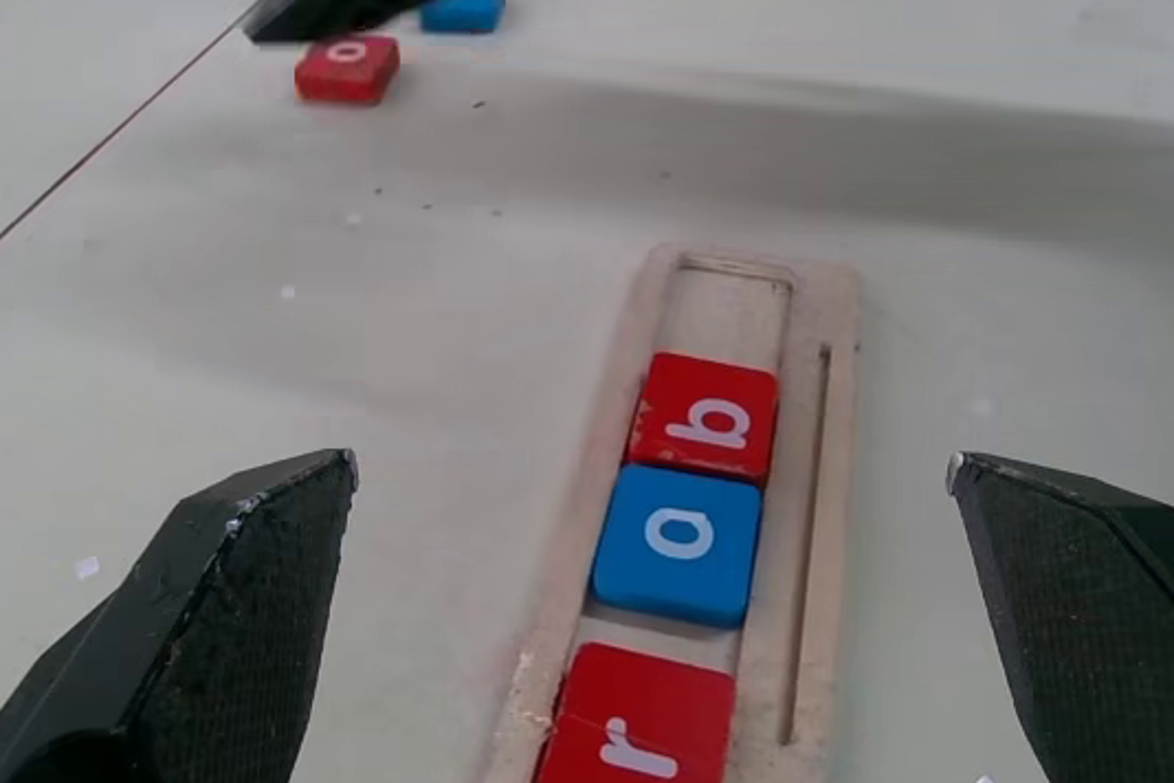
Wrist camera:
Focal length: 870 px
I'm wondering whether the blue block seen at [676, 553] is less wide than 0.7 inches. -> no
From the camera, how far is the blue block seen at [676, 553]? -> 18.0 centimeters
